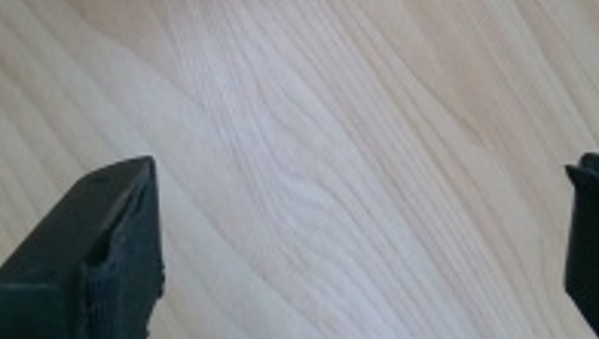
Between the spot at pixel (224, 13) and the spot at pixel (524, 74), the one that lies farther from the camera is the spot at pixel (524, 74).
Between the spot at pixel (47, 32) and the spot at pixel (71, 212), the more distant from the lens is the spot at pixel (47, 32).
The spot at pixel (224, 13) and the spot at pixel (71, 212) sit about 0.17 m from each other.
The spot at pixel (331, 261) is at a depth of 0.22 m.
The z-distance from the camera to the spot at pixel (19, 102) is 0.21 m.
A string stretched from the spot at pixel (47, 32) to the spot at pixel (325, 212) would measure 0.11 m.
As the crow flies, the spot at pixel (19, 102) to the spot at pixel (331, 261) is 0.11 m.
